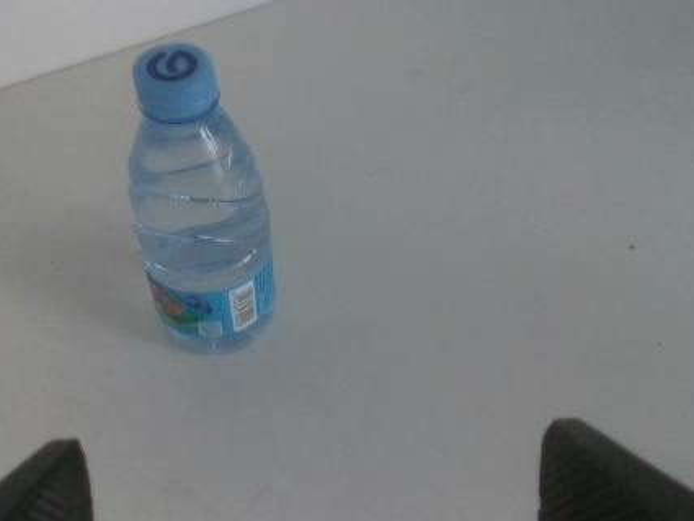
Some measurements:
Q1. Not the length, the width: how wide is the bottle @ (200, 206) (meters)?
A1. Looks like 0.059 m.

Q2. what depth is the bottle @ (200, 206) at
Report lengths in meters.
A2. About 0.308 m.

